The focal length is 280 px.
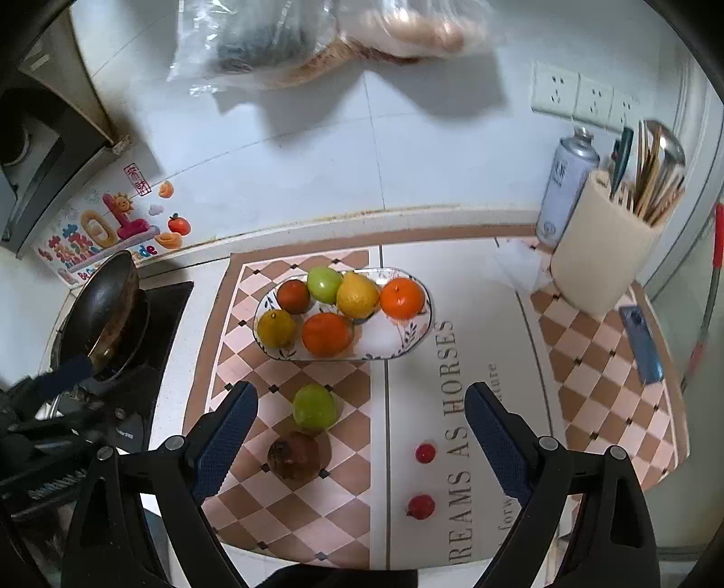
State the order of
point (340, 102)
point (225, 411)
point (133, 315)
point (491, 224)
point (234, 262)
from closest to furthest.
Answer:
point (225, 411), point (340, 102), point (133, 315), point (491, 224), point (234, 262)

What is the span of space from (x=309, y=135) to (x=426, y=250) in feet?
0.953

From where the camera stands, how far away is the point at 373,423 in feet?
1.142

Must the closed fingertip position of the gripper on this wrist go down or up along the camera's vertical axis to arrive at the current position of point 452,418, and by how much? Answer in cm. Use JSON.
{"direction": "down", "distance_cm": 11.0}

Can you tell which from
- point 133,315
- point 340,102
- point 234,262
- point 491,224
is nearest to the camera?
point 340,102

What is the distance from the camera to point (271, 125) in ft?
1.182

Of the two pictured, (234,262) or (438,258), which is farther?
(234,262)

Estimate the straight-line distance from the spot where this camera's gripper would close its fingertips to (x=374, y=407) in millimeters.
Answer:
251

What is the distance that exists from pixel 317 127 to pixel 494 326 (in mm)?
415

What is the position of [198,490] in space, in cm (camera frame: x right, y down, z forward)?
(-4.8, 5.4, 5.9)

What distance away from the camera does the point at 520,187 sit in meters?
0.443

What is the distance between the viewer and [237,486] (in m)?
0.314

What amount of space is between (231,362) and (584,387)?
57.2cm

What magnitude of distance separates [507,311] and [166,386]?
0.622m

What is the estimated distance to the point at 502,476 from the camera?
0.236 ft

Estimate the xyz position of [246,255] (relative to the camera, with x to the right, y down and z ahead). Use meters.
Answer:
(-0.252, -0.114, 0.578)

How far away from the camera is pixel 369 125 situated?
0.368 m

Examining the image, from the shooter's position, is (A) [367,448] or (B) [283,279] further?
(B) [283,279]

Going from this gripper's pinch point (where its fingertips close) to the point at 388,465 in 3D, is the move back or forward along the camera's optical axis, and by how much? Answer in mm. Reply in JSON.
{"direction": "forward", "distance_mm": 184}

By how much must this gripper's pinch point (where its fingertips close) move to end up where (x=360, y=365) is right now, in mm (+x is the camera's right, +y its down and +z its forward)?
(-1, 47, 269)

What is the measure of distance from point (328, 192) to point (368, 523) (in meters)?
0.526

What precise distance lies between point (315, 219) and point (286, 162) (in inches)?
5.44

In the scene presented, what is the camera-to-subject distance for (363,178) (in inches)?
17.95

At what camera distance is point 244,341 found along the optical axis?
1.490 ft

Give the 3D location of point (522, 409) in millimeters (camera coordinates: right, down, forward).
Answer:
(222, 139, 318)

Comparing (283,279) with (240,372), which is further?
(283,279)

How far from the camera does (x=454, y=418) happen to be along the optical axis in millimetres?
332
